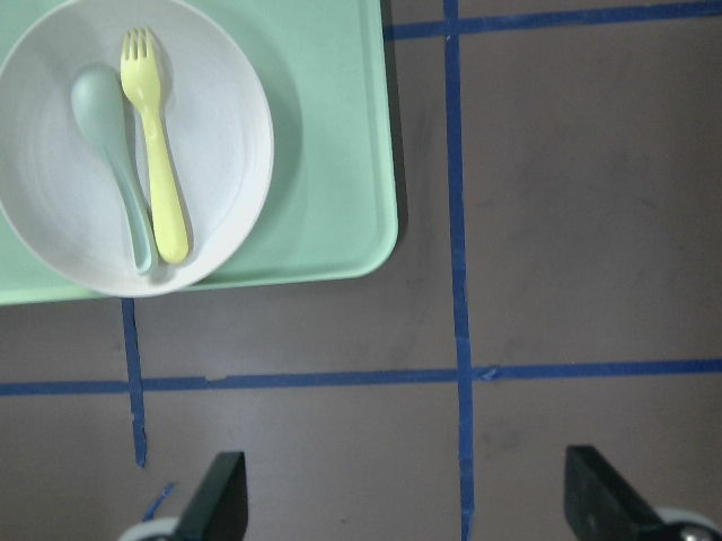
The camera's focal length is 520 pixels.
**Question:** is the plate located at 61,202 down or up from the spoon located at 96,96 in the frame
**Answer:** Down.

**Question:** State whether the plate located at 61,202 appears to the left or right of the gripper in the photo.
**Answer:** Left.

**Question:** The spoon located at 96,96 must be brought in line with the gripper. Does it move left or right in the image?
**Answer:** Right.

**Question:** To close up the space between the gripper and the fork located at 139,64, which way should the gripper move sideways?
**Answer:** Left.

